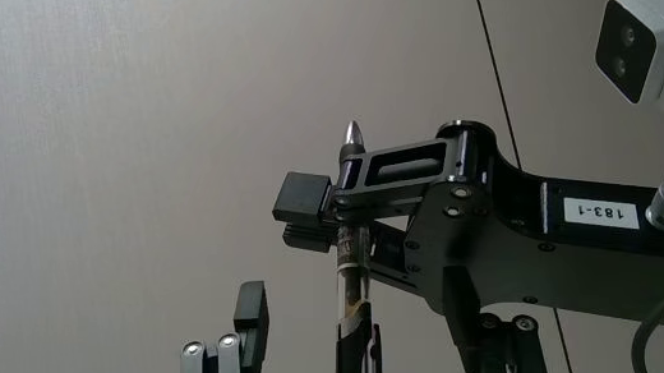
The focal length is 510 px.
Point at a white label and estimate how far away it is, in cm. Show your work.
Pixel: (594, 210)
Endpoints: (565, 209), (637, 217)
Span in the image = √((637 − 565)² + (217 − 209)²) = 72 px
Actual span ≈ 2.3 cm
Depth = focal length × actual span / span in the image = 510 × 2.3 / 72 = 16.3 cm
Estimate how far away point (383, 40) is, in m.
0.47
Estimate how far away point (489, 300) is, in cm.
19.4
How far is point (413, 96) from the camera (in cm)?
47.5
